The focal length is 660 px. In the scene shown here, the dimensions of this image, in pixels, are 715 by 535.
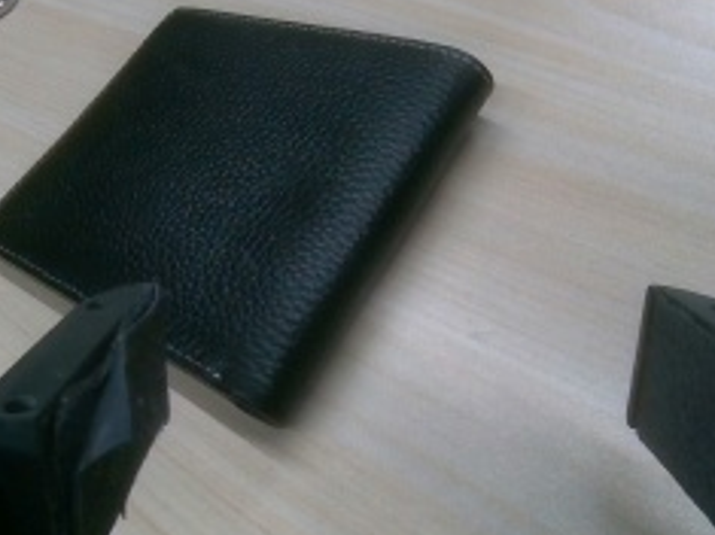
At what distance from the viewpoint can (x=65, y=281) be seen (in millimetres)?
165

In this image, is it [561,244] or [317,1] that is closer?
[561,244]

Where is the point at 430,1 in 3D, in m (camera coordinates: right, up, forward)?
(0.022, 0.082, 0.205)

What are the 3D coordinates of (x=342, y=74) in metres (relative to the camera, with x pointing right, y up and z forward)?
(-0.004, 0.051, 0.175)

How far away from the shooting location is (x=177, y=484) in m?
0.14

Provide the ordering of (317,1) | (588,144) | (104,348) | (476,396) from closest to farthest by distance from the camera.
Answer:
(104,348) → (476,396) → (588,144) → (317,1)

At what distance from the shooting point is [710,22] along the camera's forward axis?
6.92 inches

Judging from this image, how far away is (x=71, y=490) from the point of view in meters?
0.07

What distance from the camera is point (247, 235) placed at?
157mm

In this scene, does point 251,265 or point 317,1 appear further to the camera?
point 317,1

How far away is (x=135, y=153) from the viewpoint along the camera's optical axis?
7.14 inches

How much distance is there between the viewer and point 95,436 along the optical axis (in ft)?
0.23

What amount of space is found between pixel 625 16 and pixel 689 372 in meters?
0.13

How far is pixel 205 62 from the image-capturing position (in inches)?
7.62

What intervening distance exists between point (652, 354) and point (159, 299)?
2.74 inches

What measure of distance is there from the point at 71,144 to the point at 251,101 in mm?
57

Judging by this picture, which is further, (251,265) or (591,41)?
(591,41)

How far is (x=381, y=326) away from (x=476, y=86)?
64 mm

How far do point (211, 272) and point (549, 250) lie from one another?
7.8 centimetres

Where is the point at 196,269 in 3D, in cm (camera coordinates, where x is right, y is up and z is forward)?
(-3.8, 0.0, 15.6)

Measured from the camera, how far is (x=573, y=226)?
0.506ft

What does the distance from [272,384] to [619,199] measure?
9.0 centimetres

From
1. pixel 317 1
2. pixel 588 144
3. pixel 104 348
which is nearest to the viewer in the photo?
pixel 104 348
